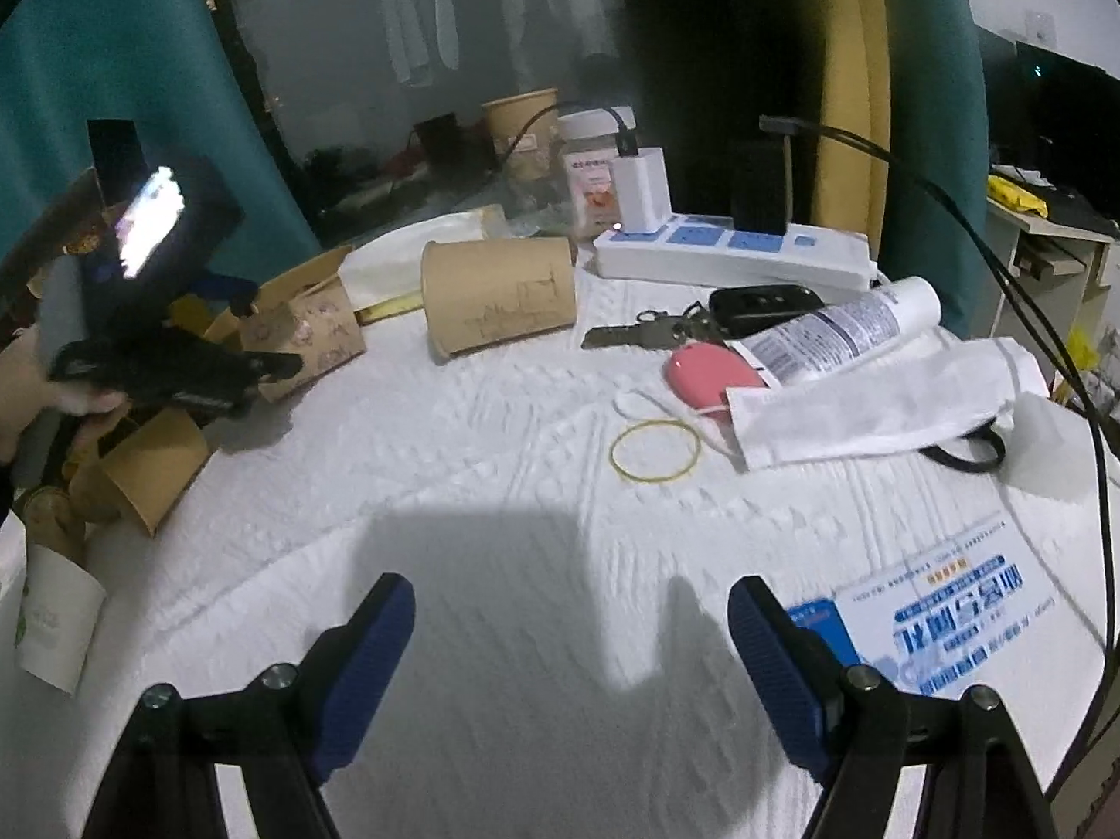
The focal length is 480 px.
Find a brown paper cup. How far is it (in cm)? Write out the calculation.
Position in the image: (485, 290)
Opposite edges: (424, 300), (574, 287)
Size in pixels = sqrt((574 - 424)**2 + (300 - 287)**2) = 151 px
Actual size ~ 8.5 cm
Depth = focal length * actual size / size in pixels = 480 * 8.5 / 151 = 27.0 cm
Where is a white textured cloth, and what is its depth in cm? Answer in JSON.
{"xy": [571, 762], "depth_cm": 12.1}
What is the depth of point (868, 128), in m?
0.47
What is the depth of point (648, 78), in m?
0.77
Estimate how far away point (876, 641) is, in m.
0.12
